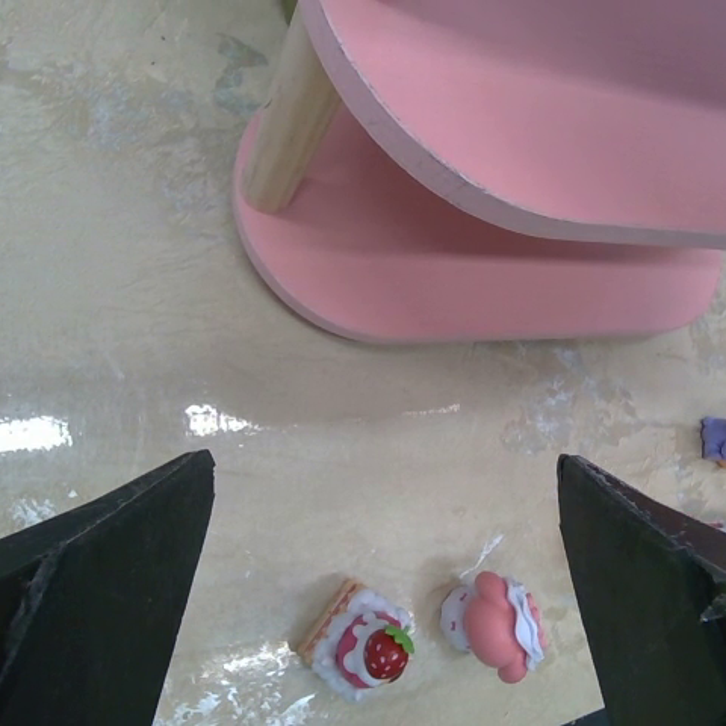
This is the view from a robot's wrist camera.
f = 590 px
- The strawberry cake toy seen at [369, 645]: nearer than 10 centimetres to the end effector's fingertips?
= Nope.
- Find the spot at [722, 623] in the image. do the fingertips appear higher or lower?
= Higher.
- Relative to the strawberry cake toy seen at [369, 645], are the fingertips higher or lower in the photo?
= Higher.
